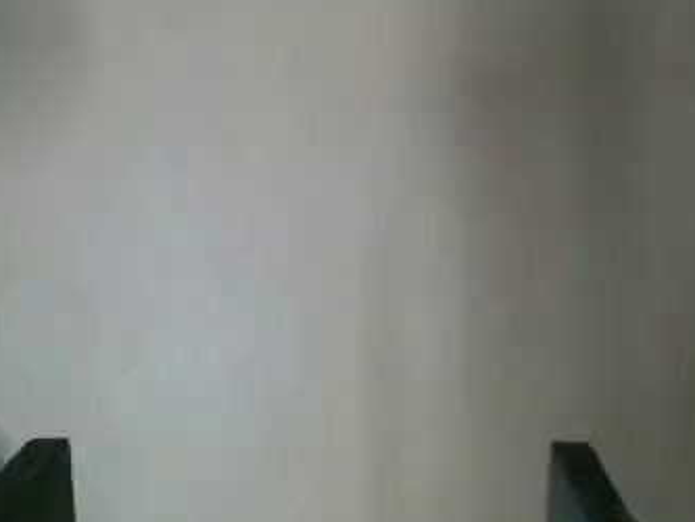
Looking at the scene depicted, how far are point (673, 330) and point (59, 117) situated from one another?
475 millimetres

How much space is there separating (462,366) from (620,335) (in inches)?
4.73

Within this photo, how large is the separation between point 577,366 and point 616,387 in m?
0.035

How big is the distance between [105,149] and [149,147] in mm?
32

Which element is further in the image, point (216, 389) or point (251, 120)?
point (216, 389)

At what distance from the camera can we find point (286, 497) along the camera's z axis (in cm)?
63.7

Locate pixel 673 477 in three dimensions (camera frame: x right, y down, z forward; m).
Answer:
(0.249, 0.164, 0.630)

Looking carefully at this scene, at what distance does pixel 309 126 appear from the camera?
0.575m

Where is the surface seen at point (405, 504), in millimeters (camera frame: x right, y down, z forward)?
(45, 185, 636)

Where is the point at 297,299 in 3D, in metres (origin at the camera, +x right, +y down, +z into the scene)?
(-0.037, 0.027, 0.603)

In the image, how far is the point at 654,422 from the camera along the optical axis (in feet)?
2.035

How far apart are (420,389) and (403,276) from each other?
0.087 meters

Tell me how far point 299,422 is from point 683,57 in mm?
387

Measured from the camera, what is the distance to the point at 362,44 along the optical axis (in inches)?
22.13

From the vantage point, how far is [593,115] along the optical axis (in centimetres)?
57.1

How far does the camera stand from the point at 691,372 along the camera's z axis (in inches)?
24.07

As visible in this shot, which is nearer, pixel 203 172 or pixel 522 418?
pixel 203 172

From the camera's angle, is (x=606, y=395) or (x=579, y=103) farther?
(x=606, y=395)

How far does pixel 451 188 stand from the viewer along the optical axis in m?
0.584

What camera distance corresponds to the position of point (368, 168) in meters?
0.581

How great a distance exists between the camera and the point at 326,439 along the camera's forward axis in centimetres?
62.6
